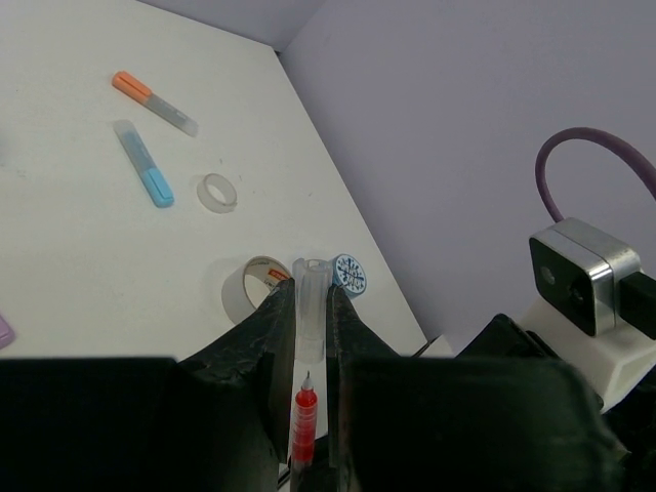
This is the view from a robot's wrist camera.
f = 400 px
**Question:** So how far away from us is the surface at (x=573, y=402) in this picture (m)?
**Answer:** approximately 0.032 m

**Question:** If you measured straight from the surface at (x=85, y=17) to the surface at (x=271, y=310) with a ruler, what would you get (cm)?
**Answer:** approximately 61.0 cm

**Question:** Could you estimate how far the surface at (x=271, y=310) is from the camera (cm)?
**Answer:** approximately 11.5 cm

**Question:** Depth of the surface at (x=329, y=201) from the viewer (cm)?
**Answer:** approximately 74.4 cm

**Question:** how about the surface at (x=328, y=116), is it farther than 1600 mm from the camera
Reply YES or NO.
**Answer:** NO

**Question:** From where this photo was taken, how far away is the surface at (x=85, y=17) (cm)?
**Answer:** approximately 53.0 cm

